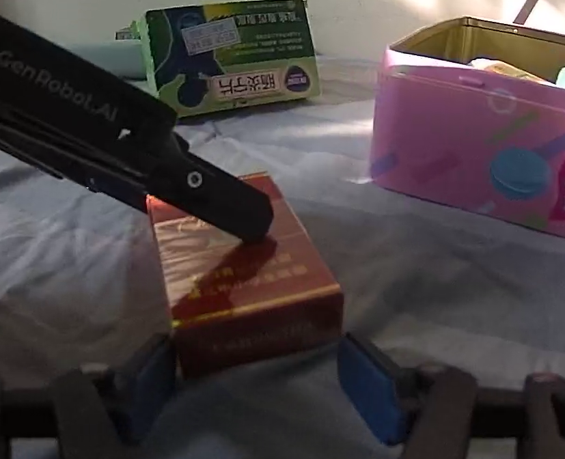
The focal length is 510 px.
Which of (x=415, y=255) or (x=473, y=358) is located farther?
(x=415, y=255)

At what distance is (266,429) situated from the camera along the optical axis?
0.144m

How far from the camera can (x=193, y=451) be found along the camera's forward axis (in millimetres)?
136

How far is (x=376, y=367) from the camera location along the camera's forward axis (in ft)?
0.372

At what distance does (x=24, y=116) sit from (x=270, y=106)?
28.6cm

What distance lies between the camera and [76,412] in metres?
0.076

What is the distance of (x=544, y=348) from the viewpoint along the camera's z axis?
16.8cm

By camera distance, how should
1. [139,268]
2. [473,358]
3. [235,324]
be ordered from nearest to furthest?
[235,324], [473,358], [139,268]

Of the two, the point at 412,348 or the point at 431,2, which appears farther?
the point at 431,2

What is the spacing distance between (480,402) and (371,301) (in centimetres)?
10.2

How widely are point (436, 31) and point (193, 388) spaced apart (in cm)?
32.3

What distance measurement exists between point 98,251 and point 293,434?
126 millimetres

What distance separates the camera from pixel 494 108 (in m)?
0.215

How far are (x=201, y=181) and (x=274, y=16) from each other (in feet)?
0.839

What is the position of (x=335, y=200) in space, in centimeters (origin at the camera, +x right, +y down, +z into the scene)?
(2.7, -1.5, 25.5)

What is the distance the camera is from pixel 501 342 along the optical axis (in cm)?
17.3

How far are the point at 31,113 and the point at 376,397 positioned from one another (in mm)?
102

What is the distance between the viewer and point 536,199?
0.225 meters

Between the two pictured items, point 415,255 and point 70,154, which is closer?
point 70,154

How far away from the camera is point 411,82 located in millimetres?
230

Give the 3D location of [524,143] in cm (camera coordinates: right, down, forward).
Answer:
(11.3, -4.0, 21.6)

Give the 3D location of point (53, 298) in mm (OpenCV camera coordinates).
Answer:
(-93, 28, 191)

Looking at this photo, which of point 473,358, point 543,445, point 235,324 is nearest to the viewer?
point 543,445
